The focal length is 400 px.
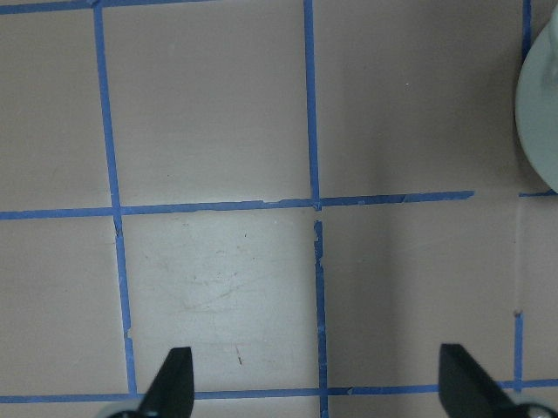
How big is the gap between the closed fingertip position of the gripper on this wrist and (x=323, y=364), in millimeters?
371

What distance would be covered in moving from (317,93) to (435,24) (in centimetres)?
15.1

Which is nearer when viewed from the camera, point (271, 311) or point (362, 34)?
point (362, 34)

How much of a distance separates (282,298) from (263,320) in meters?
0.037

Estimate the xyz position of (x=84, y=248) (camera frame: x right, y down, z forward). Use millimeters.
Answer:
(-240, 46, 493)

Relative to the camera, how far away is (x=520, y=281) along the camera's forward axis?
0.486 metres

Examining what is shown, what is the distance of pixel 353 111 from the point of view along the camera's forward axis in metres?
0.466

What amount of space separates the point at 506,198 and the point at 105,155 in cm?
47.6

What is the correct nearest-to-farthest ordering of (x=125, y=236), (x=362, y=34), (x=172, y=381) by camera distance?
(x=172, y=381)
(x=362, y=34)
(x=125, y=236)

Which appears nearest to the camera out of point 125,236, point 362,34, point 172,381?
point 172,381

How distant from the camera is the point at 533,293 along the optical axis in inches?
19.19

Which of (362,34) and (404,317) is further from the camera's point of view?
(404,317)

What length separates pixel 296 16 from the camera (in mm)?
455

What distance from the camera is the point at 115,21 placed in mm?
460

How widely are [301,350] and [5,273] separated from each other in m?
0.378

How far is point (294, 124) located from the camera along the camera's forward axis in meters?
0.469

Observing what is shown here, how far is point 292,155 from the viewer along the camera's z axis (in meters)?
0.474

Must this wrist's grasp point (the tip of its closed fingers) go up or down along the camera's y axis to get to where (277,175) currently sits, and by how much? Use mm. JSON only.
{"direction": "up", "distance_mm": 99}

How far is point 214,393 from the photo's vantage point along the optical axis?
51.2cm

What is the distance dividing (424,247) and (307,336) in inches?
7.03

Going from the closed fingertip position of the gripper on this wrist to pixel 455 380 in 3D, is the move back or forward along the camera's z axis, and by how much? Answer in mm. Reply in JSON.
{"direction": "back", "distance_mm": 28}

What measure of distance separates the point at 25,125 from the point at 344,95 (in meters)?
0.376

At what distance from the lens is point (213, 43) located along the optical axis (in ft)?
1.510

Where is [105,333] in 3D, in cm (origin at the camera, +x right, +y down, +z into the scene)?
(-21.9, 15.4, 50.5)

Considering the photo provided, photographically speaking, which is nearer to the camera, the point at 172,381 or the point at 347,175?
the point at 172,381

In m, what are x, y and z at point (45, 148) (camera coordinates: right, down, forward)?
(-0.279, -0.074, 0.479)

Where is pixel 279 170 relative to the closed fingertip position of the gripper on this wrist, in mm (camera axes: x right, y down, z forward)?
(-15, -105, 316)
